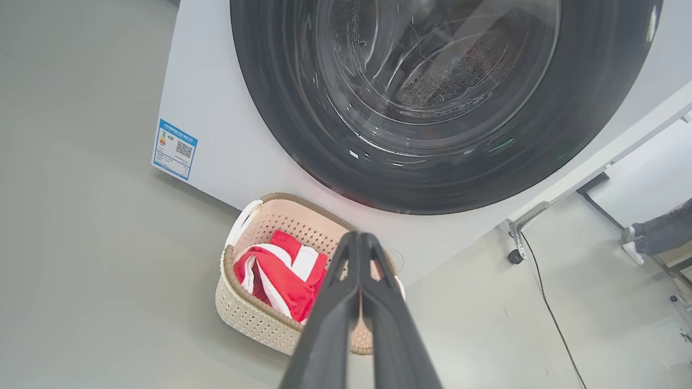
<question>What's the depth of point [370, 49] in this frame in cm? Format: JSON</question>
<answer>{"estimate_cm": 40.9}</answer>
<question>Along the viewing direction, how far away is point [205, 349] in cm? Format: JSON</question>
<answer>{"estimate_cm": 42.0}</answer>
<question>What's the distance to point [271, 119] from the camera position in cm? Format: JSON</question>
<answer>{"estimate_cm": 43.3}</answer>
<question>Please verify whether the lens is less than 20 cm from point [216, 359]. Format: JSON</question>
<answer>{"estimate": false}</answer>
